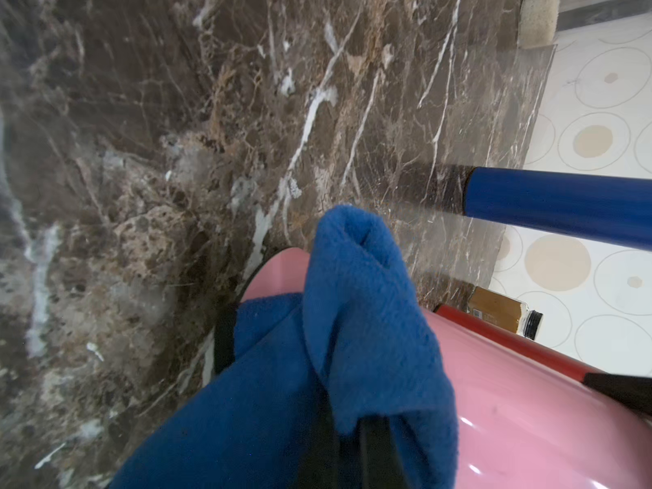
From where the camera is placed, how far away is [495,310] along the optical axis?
42.6cm

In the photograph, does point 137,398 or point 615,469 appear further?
point 137,398

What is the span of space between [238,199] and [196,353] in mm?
81

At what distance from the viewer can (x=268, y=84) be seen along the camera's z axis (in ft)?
0.476

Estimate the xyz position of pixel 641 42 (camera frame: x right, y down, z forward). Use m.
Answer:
(0.565, -0.337, 0.439)

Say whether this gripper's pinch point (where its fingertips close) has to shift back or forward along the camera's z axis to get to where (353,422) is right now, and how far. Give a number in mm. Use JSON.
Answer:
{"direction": "back", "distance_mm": 29}

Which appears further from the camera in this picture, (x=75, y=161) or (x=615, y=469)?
(x=75, y=161)

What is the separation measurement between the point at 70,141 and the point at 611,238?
0.403 m

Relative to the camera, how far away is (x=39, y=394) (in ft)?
0.381

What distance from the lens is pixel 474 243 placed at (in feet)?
1.381

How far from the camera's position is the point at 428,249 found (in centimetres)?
31.3

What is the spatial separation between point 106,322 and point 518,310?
493 mm

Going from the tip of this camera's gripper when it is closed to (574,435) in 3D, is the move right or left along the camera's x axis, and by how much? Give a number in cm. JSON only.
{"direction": "right", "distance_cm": 7.6}

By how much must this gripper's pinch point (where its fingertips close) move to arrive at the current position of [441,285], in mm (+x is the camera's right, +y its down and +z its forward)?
(151, 3, 270)

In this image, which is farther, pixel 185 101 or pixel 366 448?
pixel 185 101

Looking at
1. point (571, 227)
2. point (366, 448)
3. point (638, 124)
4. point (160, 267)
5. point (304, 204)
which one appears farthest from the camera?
point (638, 124)

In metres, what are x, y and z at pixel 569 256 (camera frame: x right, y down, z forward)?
(0.471, 0.022, 0.489)

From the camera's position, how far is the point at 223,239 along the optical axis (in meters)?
0.149

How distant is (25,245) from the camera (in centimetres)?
10.4

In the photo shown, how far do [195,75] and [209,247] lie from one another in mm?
73

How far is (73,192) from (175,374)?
9.1 centimetres

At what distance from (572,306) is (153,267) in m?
0.655

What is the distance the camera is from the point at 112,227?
118 millimetres

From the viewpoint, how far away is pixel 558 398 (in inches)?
3.70

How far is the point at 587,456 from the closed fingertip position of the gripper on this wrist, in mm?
80

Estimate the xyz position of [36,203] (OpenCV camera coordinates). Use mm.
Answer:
(-99, -13, 103)

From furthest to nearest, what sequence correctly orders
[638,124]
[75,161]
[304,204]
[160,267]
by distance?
[638,124] → [304,204] → [160,267] → [75,161]
